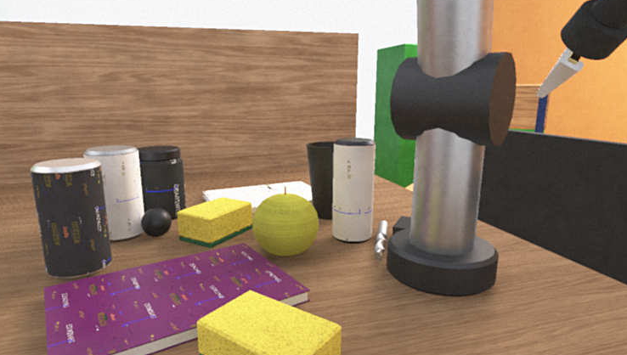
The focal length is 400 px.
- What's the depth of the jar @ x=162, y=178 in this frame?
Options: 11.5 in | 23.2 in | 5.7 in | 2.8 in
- 23.2 in
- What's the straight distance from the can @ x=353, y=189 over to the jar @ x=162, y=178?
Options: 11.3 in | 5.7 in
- 11.3 in
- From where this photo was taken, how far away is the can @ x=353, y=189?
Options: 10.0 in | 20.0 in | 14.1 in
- 20.0 in
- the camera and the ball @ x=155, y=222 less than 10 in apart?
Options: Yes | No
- No
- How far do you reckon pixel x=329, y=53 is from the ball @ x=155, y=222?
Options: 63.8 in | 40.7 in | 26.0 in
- 26.0 in
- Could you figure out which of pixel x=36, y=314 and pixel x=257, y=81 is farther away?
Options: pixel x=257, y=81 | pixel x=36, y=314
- pixel x=257, y=81
